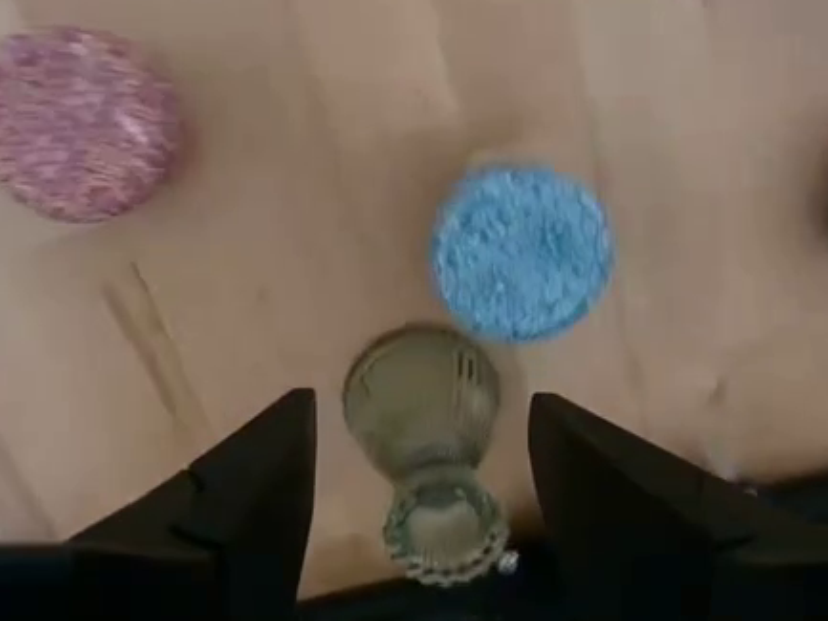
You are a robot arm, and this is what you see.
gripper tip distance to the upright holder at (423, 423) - 0.138 meters
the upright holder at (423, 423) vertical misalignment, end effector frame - 0.070 meters down
